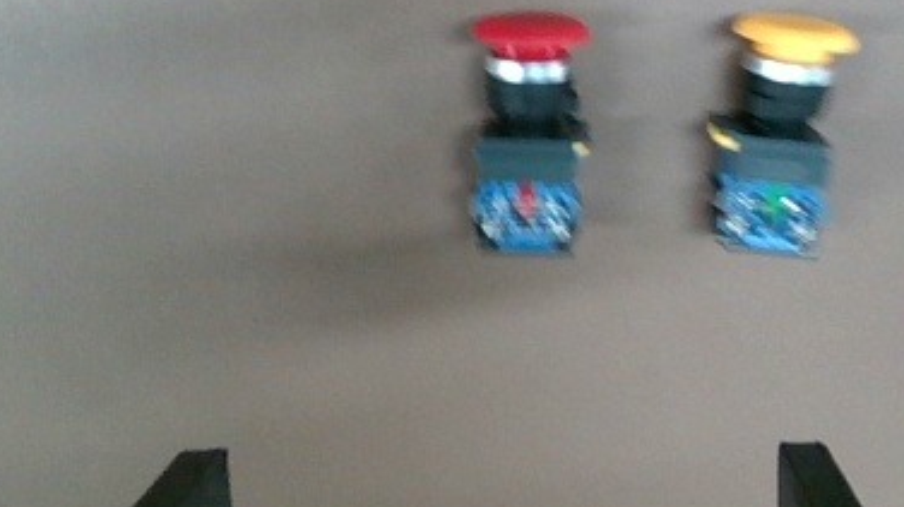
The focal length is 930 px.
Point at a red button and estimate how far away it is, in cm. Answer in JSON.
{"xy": [525, 37], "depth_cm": 29.7}
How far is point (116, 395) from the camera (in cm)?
35.2
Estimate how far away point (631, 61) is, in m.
0.327
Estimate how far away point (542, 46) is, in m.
0.301
